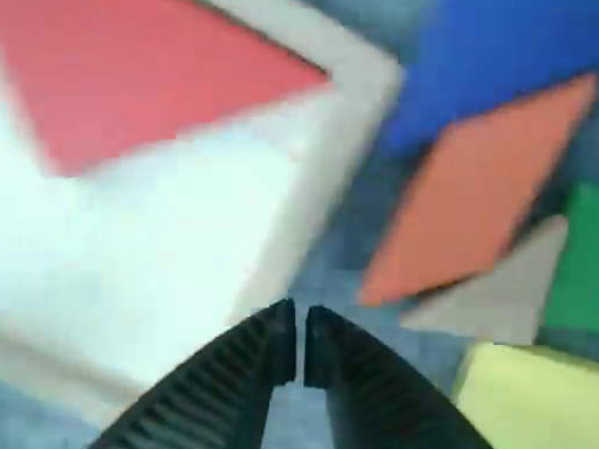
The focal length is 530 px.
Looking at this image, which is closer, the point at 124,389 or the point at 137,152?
the point at 137,152

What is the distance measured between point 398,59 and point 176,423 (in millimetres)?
88

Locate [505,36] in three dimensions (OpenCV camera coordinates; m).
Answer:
(0.043, -0.039, 0.109)

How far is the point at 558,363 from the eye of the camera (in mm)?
129

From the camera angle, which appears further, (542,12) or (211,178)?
(211,178)

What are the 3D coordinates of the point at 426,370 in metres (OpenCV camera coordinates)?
(0.035, 0.041, 0.144)

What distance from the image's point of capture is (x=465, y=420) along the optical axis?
88 millimetres

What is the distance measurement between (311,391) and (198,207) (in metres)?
0.061

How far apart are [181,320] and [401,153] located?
7.3 cm

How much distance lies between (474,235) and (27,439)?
0.463ft

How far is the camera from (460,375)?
0.460 ft

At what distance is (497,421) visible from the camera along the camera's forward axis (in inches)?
5.31

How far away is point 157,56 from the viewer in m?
0.116

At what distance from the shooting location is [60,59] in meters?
0.118

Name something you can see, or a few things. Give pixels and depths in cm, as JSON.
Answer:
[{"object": "grey-beige triangle", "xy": [501, 298], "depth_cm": 12.9}, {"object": "orange parallelogram", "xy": [473, 192], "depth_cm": 12.0}, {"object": "blue triangle", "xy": [501, 40], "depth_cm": 10.9}]

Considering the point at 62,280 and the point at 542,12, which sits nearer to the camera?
the point at 542,12

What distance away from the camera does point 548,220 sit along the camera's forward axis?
127 mm

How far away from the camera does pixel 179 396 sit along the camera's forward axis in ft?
0.306
